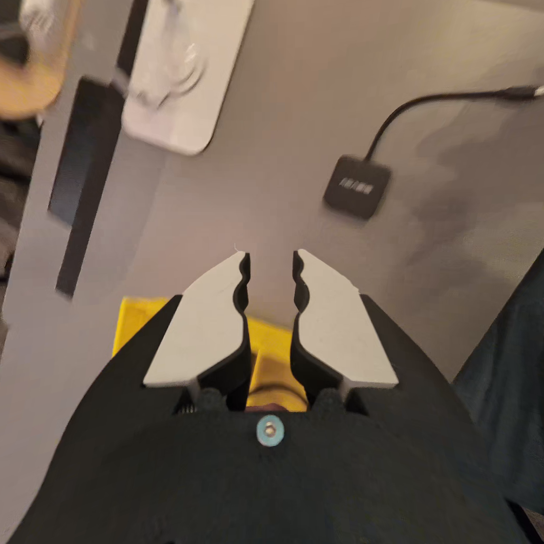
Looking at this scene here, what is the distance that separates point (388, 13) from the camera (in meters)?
0.253

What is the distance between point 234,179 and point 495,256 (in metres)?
0.318

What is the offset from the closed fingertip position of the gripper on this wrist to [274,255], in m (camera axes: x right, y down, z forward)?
(0.003, -0.011, 0.167)

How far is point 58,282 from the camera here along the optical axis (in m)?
0.438

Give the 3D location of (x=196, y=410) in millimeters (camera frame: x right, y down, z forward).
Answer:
(-20, 36, 60)

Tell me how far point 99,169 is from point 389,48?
453mm

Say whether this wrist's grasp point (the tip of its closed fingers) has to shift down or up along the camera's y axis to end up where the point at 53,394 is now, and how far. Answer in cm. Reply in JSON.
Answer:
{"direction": "down", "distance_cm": 26.1}

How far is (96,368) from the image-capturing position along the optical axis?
423 mm

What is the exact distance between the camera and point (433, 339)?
26.0cm

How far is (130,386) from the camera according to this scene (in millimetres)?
61

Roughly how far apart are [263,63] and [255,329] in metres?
0.342

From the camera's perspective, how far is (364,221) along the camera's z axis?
0.898 ft

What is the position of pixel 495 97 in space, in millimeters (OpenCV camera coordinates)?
(226, -177, 231)

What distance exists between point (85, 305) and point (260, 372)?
352 millimetres

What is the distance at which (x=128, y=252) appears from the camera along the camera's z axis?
15.09 inches

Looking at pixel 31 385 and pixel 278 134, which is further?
pixel 31 385

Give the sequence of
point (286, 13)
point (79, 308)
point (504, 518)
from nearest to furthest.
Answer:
point (504, 518), point (286, 13), point (79, 308)

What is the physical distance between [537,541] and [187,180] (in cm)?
73.5

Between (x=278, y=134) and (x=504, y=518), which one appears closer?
(x=504, y=518)

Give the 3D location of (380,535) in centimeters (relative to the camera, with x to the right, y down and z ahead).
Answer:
(1.7, 4.2, 3.7)

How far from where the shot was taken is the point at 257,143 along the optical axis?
0.306m

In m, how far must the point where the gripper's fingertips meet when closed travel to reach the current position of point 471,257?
0.237

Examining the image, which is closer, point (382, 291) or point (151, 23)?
point (382, 291)

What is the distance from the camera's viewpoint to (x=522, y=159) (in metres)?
0.228

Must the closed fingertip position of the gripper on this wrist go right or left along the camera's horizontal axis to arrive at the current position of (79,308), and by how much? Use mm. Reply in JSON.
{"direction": "left", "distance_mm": 359}

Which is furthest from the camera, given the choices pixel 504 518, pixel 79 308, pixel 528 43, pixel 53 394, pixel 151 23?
pixel 53 394
